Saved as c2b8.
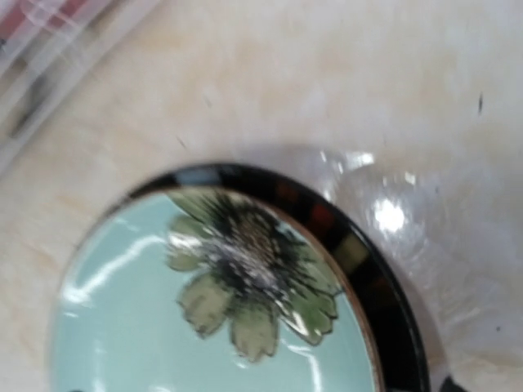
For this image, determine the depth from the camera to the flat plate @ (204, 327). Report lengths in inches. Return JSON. {"result_in": 7.9}
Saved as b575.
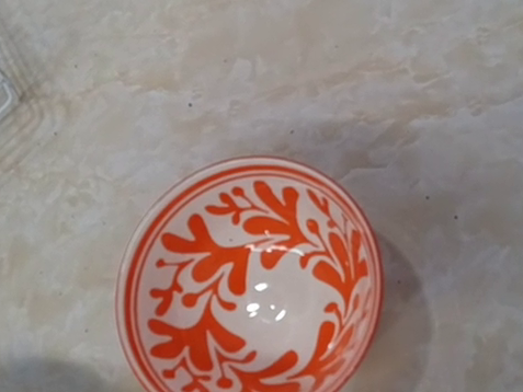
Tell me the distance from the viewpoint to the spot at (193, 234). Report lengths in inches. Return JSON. {"result_in": 10.3}
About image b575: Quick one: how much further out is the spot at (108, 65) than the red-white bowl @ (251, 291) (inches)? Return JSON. {"result_in": 4.3}
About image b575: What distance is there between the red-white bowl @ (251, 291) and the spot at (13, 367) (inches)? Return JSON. {"result_in": 6.3}
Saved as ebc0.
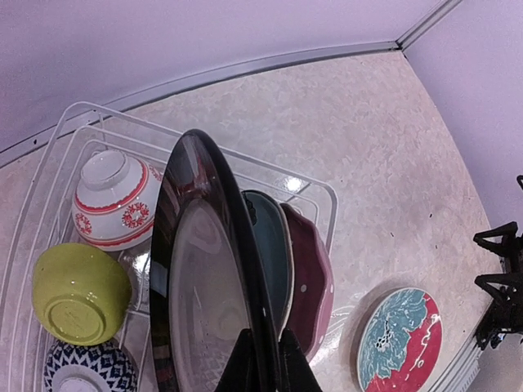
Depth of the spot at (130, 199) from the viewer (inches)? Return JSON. {"result_in": 9.6}
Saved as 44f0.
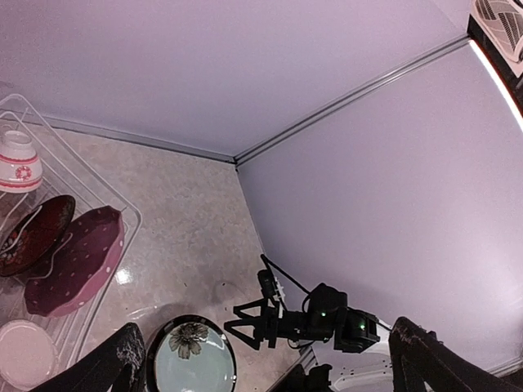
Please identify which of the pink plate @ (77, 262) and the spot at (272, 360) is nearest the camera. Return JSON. {"result": "pink plate @ (77, 262)"}
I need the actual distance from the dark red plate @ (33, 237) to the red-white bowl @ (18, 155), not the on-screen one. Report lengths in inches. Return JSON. {"result_in": 4.7}
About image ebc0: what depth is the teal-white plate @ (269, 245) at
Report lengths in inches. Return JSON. {"result_in": 8.2}
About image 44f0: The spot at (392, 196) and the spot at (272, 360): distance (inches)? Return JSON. {"result_in": 23.6}
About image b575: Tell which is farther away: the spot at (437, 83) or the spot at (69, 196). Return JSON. {"result": "spot at (69, 196)"}
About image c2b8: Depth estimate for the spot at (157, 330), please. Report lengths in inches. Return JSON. {"result_in": 8.4}
